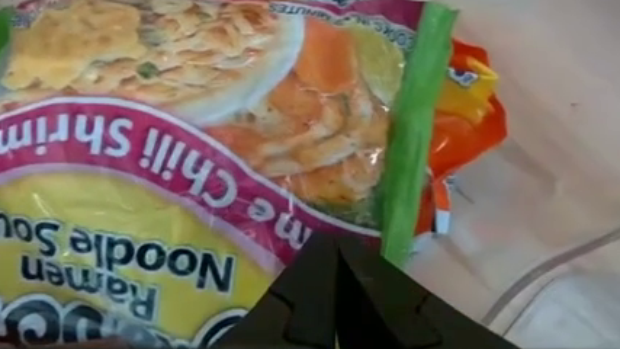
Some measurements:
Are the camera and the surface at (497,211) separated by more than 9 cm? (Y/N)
Y
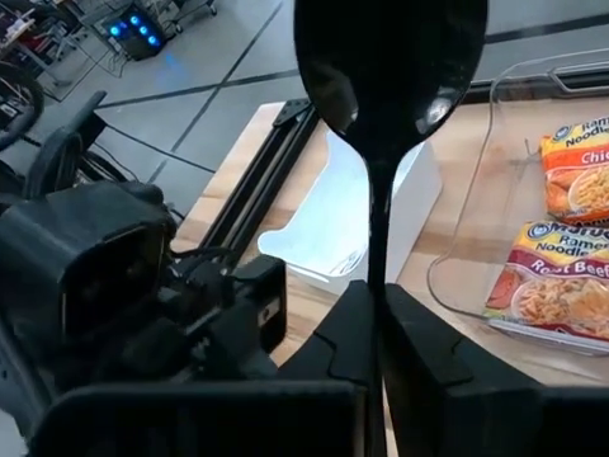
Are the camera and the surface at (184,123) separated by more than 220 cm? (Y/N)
Y
